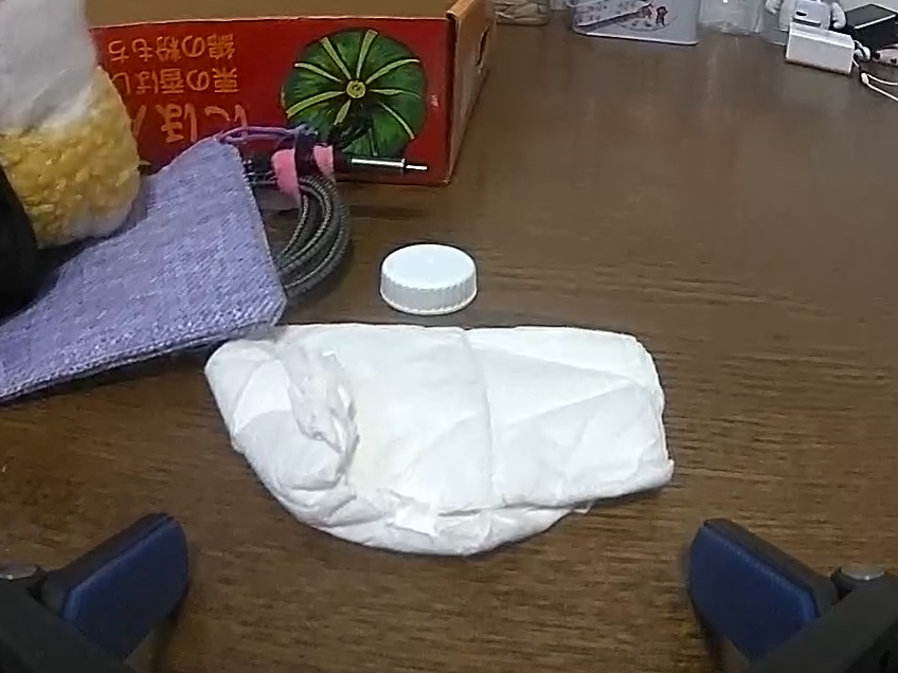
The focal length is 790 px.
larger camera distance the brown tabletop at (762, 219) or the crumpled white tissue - The brown tabletop.
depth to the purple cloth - 21.3 centimetres.
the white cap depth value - 23.6 centimetres.
